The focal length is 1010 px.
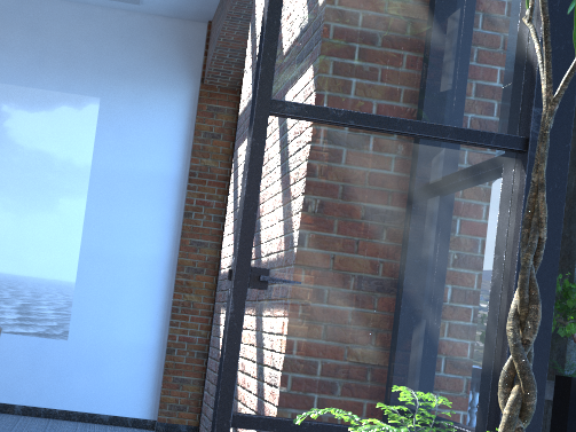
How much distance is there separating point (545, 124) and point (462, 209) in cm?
123

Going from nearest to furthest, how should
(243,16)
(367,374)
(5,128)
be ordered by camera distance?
(367,374) → (243,16) → (5,128)

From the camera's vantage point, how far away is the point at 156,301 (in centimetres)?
971

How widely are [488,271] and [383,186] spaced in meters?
0.37

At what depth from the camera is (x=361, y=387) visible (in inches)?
106

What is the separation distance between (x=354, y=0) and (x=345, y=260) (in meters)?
0.71

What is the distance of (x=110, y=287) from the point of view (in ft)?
31.6

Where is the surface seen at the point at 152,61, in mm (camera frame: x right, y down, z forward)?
(-1322, -1509, 9916)

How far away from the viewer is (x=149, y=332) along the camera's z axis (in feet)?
31.7

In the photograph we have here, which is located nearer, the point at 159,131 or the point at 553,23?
the point at 553,23

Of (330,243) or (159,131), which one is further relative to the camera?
(159,131)

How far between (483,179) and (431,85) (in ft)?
0.96

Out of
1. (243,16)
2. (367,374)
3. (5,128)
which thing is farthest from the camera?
(5,128)

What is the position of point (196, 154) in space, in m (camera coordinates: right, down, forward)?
(-0.89, -0.60, 9.81)

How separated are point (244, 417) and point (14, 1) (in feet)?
26.1

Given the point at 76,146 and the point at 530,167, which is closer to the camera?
the point at 530,167

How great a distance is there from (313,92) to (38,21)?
298 inches

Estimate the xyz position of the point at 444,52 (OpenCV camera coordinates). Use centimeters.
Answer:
(43, -45, 283)

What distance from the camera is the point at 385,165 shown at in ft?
9.09

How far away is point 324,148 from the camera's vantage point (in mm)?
2742

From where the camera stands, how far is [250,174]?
266cm

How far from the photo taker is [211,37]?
974 centimetres

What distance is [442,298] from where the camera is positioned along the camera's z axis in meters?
2.77
